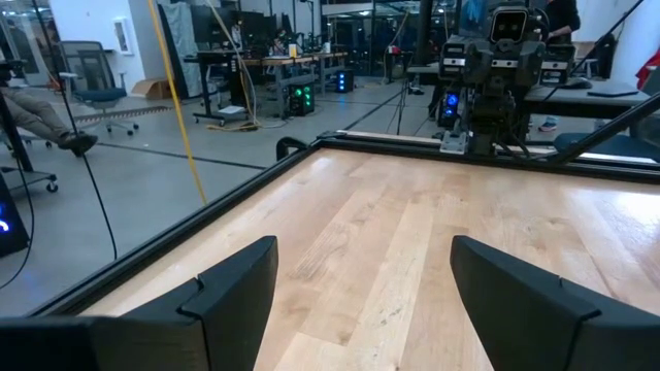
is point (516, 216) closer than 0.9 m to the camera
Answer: yep
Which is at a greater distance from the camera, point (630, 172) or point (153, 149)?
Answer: point (153, 149)
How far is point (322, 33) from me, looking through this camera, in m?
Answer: 5.24
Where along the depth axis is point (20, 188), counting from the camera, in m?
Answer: 2.54
